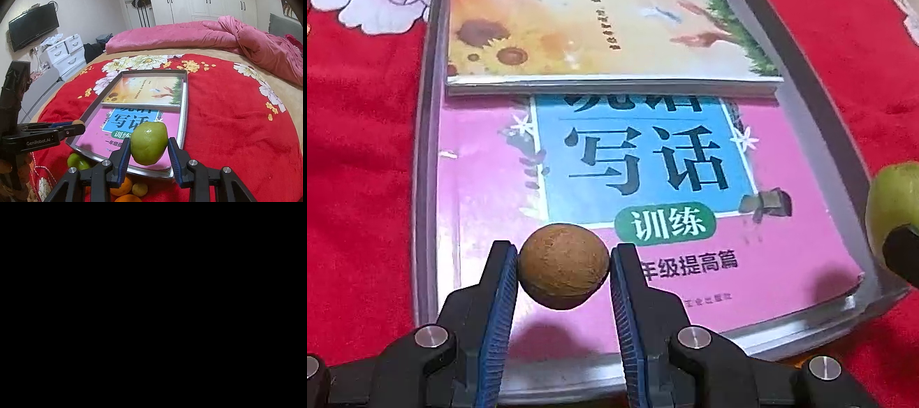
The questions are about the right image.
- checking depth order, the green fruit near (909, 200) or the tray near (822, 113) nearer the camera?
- the green fruit
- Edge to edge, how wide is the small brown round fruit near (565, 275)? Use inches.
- about 1.0 in
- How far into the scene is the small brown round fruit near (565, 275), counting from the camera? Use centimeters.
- about 11.1 cm
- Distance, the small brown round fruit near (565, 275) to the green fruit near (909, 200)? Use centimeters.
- about 13.1 cm
